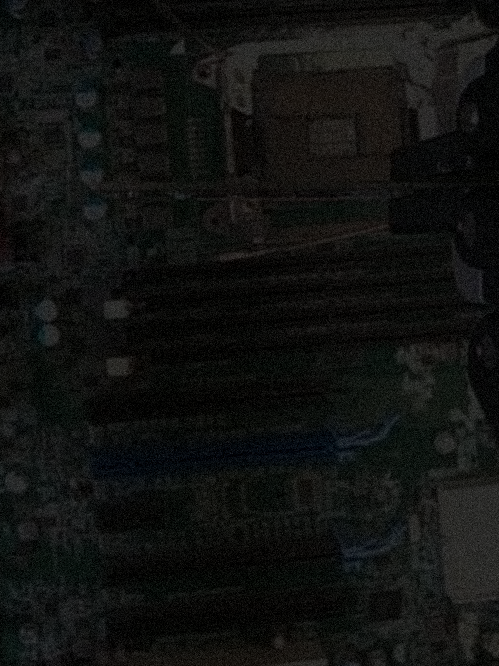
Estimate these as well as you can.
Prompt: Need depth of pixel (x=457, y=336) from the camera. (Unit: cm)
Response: 30.4

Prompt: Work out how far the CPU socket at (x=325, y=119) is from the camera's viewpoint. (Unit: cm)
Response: 29.0

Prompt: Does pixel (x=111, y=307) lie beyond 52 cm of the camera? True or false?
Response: false

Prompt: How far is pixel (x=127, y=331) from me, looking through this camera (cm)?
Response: 27.6

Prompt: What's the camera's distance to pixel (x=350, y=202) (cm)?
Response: 29.4

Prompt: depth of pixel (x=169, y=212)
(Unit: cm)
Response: 28.4

